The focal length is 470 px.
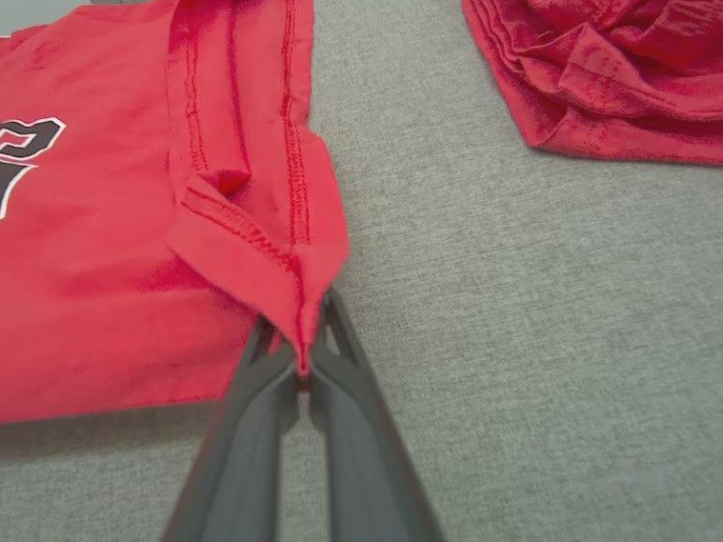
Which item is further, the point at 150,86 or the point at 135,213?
the point at 150,86

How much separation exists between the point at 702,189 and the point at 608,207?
3.3 cm

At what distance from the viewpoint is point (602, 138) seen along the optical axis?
0.618ft

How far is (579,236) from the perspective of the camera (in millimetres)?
174

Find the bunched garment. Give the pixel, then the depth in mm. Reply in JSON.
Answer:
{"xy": [676, 38], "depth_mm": 183}

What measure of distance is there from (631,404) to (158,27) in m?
0.315

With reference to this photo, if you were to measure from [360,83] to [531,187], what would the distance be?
0.096 meters

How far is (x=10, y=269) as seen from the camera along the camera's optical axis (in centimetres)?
17.3

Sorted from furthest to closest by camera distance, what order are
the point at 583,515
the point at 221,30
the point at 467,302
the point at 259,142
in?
the point at 221,30
the point at 259,142
the point at 467,302
the point at 583,515

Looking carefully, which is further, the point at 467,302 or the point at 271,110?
the point at 271,110

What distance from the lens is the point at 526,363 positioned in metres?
0.153

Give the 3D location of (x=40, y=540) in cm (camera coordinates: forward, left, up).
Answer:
(13.4, 10.0, -8.6)

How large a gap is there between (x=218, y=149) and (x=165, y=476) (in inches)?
5.15

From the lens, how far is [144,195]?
191mm

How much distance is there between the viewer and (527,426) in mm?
144

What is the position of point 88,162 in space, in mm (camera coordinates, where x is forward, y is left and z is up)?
(208, 131, 52)

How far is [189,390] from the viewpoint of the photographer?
137 mm

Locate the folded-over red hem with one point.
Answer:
(256,200)

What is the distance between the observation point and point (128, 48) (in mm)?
271
